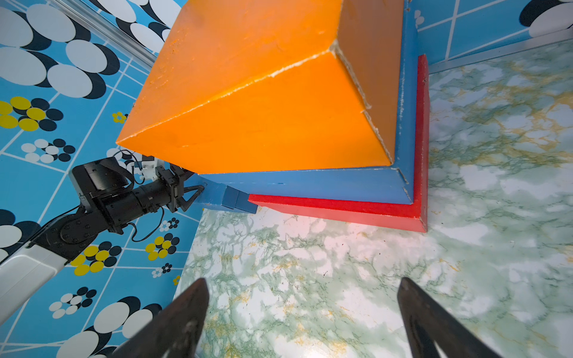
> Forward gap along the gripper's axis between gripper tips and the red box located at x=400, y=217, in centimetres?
14.5 cm
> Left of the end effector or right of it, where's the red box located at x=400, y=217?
Right
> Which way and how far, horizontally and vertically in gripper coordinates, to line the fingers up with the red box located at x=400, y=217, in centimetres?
12.9 cm to the right, then 7.1 cm down
